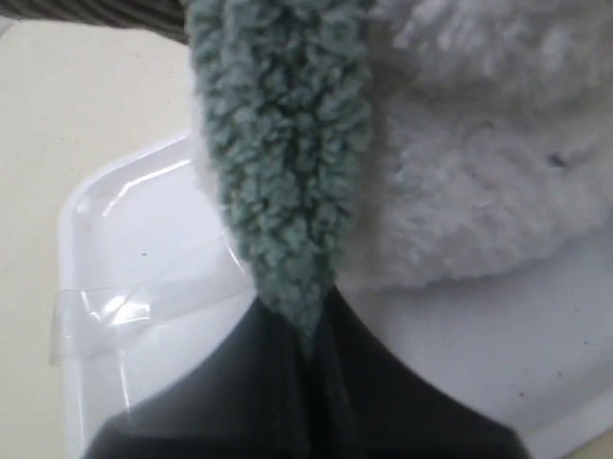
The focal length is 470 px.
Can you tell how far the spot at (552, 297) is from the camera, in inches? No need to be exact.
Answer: 6
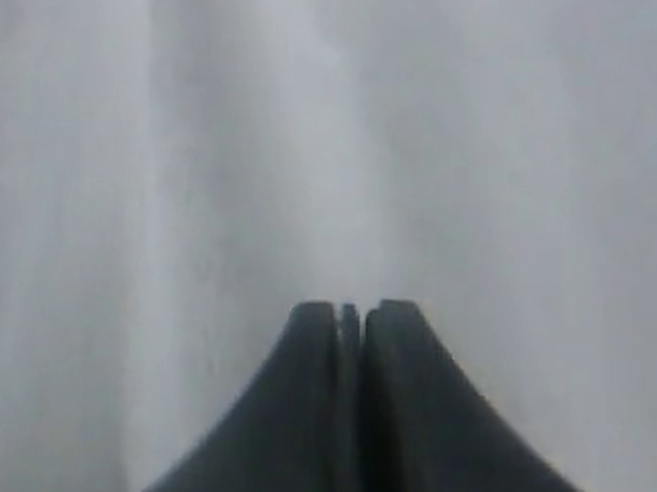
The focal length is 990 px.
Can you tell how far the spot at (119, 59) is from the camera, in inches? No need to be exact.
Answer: 28
